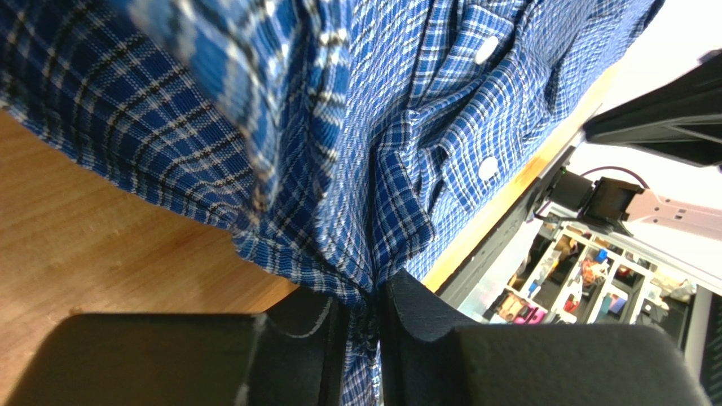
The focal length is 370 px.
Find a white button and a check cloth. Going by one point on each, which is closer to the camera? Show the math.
White button: at (489, 44), depth ≈ 15.3 cm
Check cloth: at (302, 120), depth ≈ 8.4 cm
Depths: 8.4 < 15.3
Answer: check cloth
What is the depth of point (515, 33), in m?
0.165
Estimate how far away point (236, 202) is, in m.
0.088
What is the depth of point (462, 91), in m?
0.153
